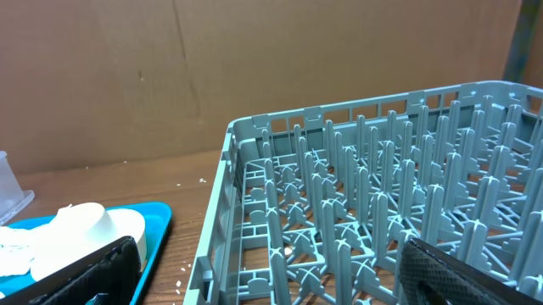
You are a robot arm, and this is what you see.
Work out how far the cardboard wall at x=254, y=76 is from the spot at pixel x=387, y=267. I need it in centimeters. Round it. Just the number.
Answer:
43
Can you tell me whether the spot at pixel x=19, y=285 or the spot at pixel x=266, y=69 is closer to the camera?
Answer:
spot at pixel x=19, y=285
Find the depth of the cardboard wall at x=254, y=76. I need it in centimeters. Round it. Just the number.
Answer:
58
Is the spot at pixel x=358, y=93 at less than 20 cm from the camera? (Y/N)
Answer:
N.
Which of the spot at pixel x=41, y=74 and the spot at pixel x=411, y=220 is at the greater distance from the camera?
Answer:
spot at pixel x=41, y=74
The spot at pixel x=469, y=102 or the spot at pixel x=387, y=267, farther from camera?
Answer:
spot at pixel x=469, y=102
